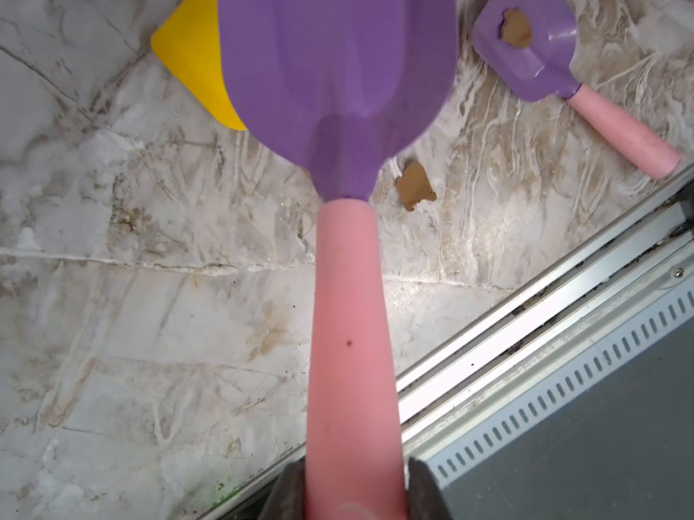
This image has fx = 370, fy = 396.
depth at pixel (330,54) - 11.0 centimeters
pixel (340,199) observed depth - 9.8 centimeters
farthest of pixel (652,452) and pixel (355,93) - pixel (652,452)
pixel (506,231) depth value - 33.2 centimeters
